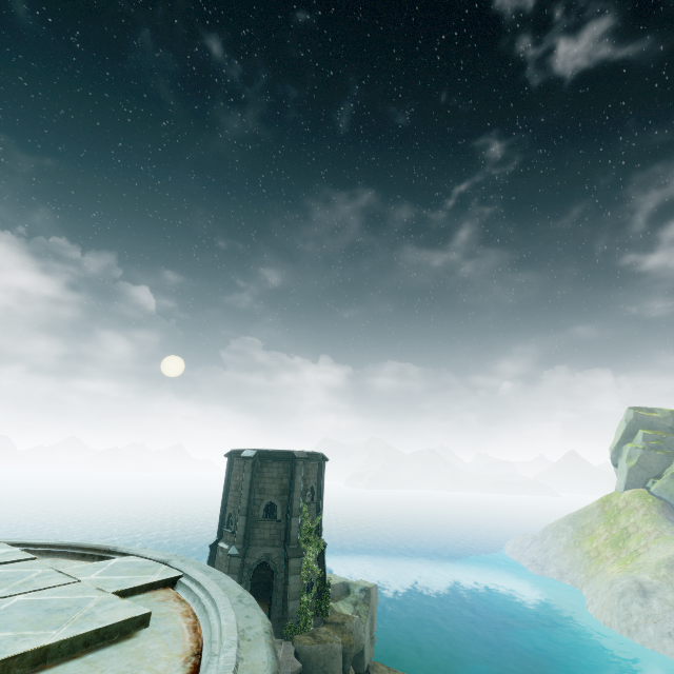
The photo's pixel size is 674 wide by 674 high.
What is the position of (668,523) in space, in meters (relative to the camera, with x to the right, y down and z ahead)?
(44.50, 25.12, 45.28)

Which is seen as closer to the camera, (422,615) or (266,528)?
(266,528)

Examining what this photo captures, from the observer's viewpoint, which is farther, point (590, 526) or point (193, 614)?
point (590, 526)

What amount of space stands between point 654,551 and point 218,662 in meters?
60.5

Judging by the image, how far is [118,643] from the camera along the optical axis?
1857 mm

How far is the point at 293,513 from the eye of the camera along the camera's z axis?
21156 mm

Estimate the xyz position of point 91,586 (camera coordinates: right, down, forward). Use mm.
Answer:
(-1793, 1816, 2457)

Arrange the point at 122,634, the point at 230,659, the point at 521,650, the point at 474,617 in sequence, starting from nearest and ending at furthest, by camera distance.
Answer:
the point at 230,659, the point at 122,634, the point at 521,650, the point at 474,617

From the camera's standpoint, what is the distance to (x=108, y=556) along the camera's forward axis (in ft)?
11.3

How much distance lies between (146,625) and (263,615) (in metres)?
0.70

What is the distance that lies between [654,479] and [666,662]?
33139 mm

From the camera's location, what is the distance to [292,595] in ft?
63.4

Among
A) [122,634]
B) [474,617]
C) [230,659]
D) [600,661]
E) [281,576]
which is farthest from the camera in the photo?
[474,617]

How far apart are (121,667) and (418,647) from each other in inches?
2293

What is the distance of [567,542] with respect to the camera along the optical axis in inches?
2140

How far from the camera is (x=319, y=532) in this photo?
73.0 feet

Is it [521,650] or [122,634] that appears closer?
[122,634]

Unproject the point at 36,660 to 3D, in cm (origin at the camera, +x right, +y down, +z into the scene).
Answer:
(-145, 156, 162)

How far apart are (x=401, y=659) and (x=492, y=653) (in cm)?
1107

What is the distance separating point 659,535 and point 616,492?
533 inches

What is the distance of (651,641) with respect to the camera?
98.8 ft

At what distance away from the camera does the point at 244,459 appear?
22016 millimetres

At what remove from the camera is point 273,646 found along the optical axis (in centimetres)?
178
